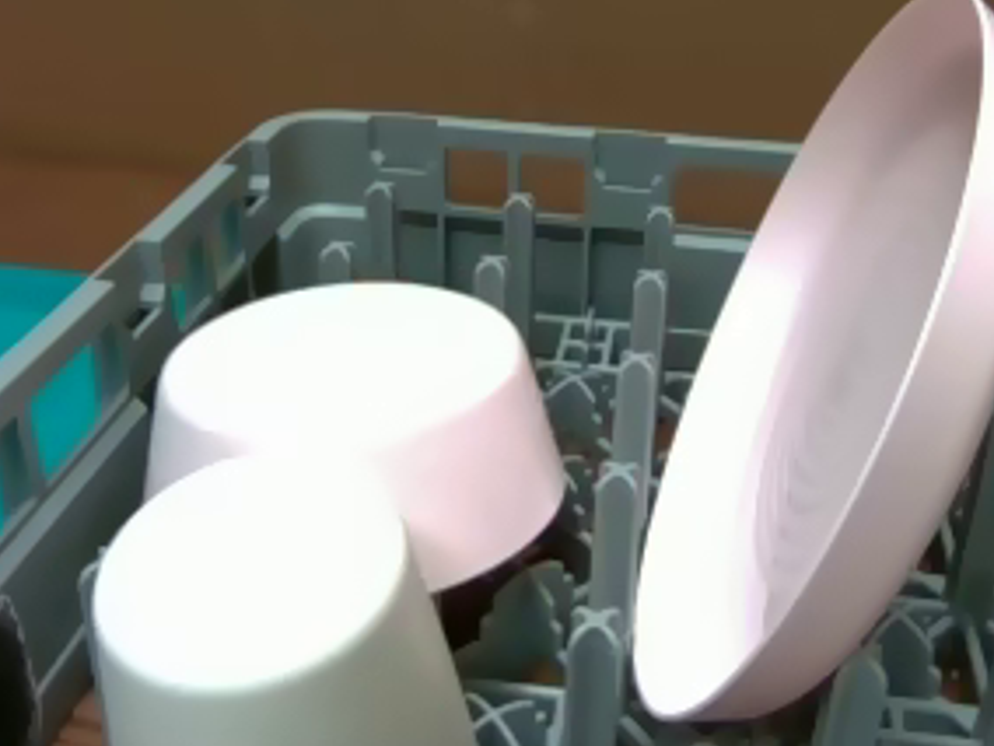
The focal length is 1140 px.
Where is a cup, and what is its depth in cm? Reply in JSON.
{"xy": [278, 684], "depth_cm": 19.0}
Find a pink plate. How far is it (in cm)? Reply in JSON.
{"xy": [869, 323], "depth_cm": 31.2}
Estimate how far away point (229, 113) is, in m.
0.664
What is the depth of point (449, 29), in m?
0.609
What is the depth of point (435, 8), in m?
0.605
